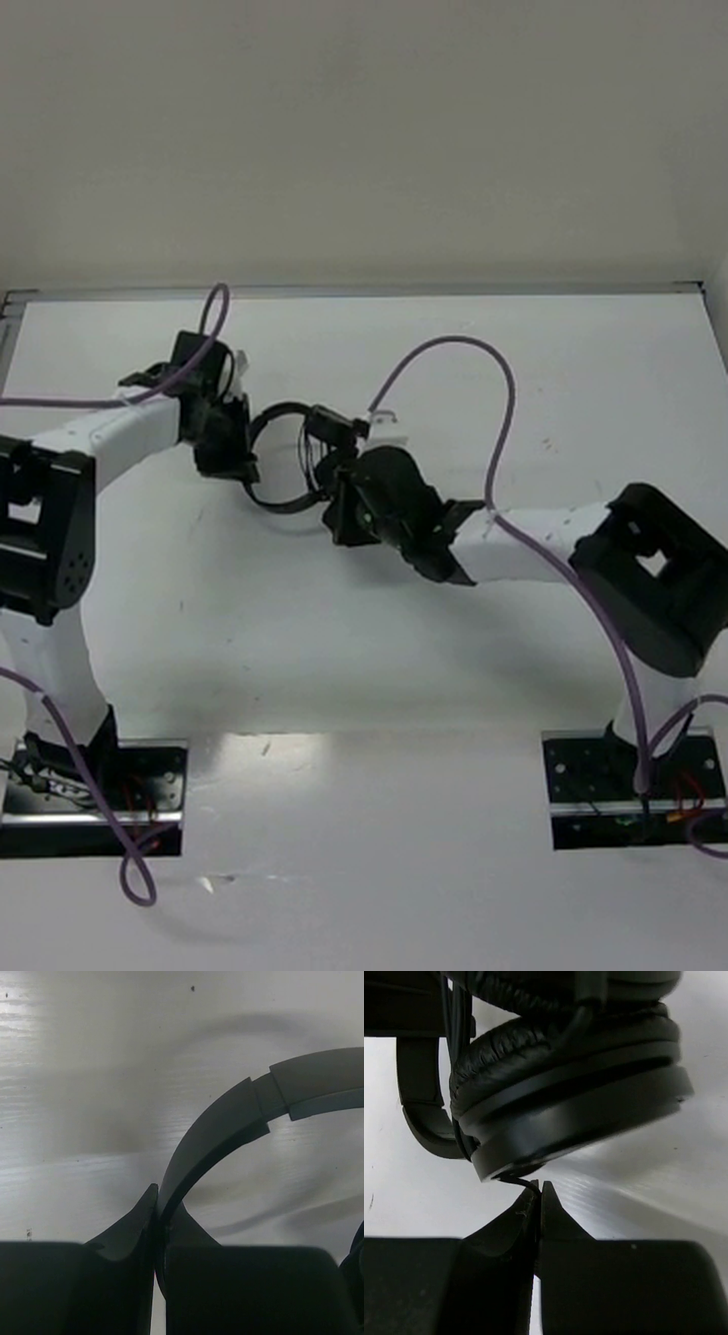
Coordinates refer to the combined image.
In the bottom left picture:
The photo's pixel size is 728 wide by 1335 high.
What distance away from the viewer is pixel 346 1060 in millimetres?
78

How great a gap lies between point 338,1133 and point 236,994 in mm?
125

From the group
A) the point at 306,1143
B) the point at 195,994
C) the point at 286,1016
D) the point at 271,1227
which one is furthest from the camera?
the point at 271,1227

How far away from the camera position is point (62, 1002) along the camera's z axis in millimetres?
122

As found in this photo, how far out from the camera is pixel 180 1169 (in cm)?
9.3

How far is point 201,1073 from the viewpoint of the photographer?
0.157 metres

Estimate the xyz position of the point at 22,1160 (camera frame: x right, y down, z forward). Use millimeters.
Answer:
(-80, 4, 146)

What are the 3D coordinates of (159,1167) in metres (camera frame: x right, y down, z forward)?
(-0.013, 0.009, 0.176)

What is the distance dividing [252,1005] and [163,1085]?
0.060m

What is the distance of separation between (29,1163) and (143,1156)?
0.059m

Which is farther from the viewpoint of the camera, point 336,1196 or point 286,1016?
point 336,1196

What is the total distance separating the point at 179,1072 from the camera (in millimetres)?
153

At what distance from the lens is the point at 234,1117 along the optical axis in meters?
0.083

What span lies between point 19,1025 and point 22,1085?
25 mm

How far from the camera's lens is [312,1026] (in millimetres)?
166

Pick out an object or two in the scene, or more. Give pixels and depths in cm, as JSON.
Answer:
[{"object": "table", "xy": [30, 1084], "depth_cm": 13.2}, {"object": "headband", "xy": [296, 1084], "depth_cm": 7.7}]

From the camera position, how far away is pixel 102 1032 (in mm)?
132

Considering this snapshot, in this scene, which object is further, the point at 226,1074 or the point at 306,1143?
the point at 306,1143
